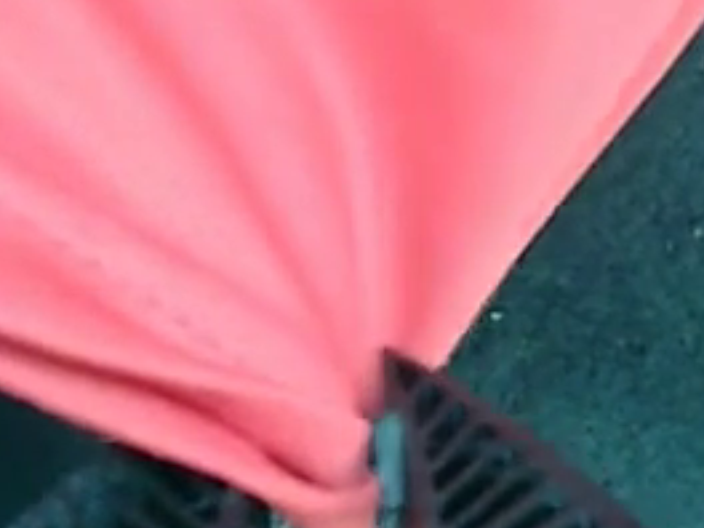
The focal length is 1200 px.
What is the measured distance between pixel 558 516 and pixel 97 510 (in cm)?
4.0

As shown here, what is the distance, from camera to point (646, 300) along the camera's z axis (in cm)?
17.1

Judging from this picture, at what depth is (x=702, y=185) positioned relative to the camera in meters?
0.164

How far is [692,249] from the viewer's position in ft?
0.550

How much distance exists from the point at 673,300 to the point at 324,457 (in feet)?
0.229

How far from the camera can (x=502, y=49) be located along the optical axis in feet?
0.466

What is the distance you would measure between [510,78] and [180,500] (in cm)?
6.4

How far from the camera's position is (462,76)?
142mm

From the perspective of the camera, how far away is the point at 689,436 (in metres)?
0.180

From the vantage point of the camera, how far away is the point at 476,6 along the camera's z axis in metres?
0.142

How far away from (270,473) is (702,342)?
8.0 centimetres

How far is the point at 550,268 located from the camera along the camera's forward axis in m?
0.170

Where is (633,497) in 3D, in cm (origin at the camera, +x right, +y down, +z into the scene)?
(4.3, 3.6, 18.4)

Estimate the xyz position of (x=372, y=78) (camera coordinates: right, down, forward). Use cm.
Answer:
(0.2, -2.2, 14.2)

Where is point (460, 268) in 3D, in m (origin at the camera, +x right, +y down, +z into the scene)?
(0.013, 0.000, 0.143)

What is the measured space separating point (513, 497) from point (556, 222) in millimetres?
67

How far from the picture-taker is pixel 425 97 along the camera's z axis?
143mm
